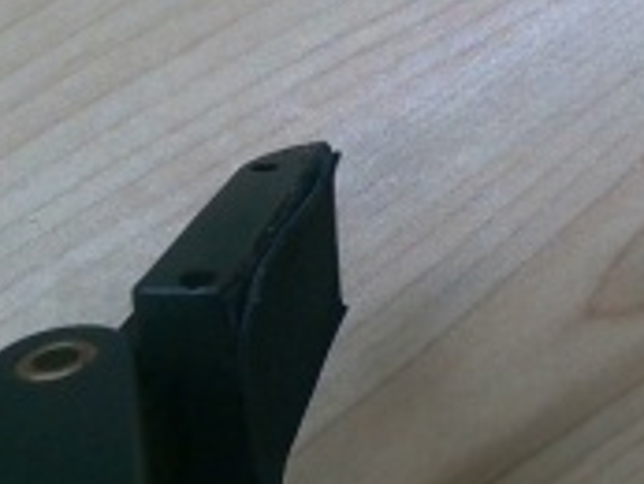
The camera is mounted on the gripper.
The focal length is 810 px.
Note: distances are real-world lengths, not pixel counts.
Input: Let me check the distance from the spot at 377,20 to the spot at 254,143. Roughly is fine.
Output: 0.03 m.
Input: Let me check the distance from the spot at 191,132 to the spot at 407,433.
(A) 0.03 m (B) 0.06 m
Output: (B) 0.06 m
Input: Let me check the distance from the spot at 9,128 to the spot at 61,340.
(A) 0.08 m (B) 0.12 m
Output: (A) 0.08 m
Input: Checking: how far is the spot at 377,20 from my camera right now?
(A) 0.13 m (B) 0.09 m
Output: (A) 0.13 m
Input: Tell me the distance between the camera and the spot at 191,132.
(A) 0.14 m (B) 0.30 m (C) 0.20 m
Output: (A) 0.14 m
